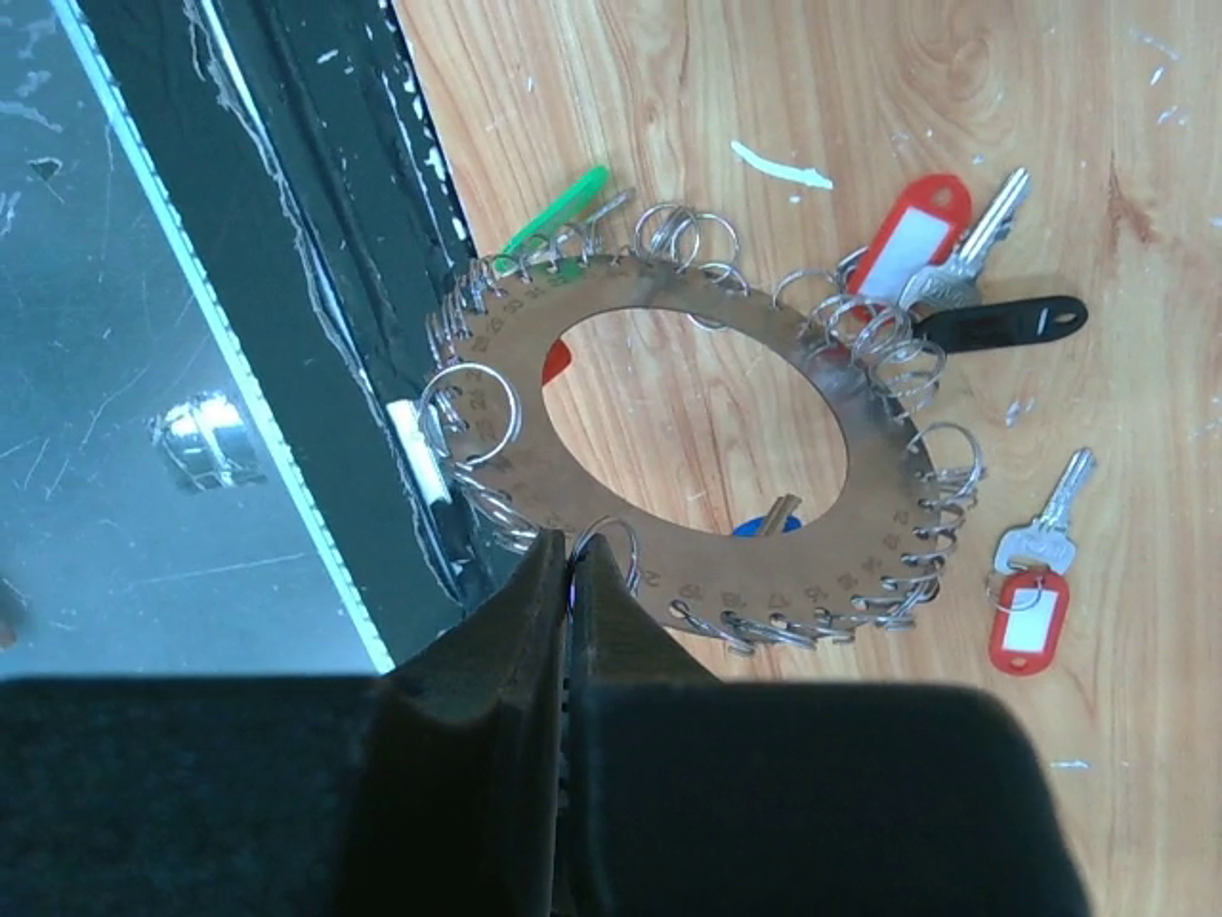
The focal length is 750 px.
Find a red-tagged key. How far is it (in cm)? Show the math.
Location: (1024, 639)
Edges: (997, 615), (1060, 629)
Apparent size = √((1060 − 997)² + (629 − 615)²) = 65 px
Physical size ≈ 2.2 cm
Depth = focal length × physical size / apparent size = 750 × 2.2 / 65 = 25.4 cm
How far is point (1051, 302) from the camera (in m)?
0.223
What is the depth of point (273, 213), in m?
0.282
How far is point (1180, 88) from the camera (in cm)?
19.7
